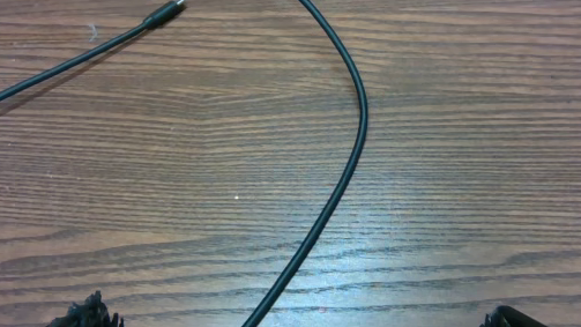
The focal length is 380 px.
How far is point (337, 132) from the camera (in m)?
0.214
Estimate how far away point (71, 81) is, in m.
0.248
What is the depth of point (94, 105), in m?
0.237
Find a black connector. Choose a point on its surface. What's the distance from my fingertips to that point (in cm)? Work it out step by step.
Where the fingertips would meet: at (306, 324), depth ≈ 9.5 cm
Black connector: at (161, 16), depth ≈ 25.9 cm
Forward = object depth - fingertip depth = 25.9 - 9.5 = 16.4 cm
Right of the fingertips ≈ -10.2 cm
Down from the fingertips ≈ -15.3 cm
Straight-line distance = √(forward² + right² + down²) = √(16.4² + (-10.2)² + (-15.3)²) = 24.6 cm
